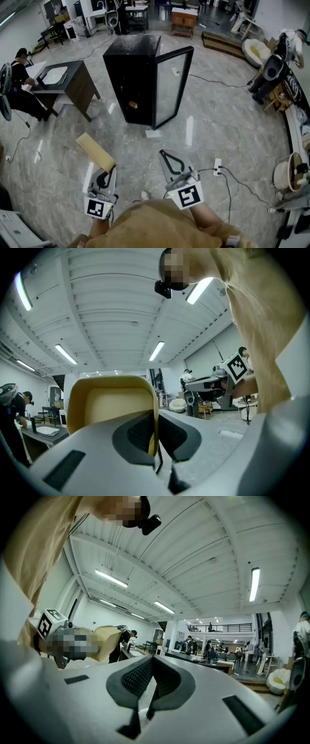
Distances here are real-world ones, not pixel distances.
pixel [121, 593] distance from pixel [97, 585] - 1.49 m
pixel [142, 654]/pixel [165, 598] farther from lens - Pixel [165, 598]
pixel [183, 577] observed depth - 1.79 m
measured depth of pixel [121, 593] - 3.03 m
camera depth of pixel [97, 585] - 2.98 m
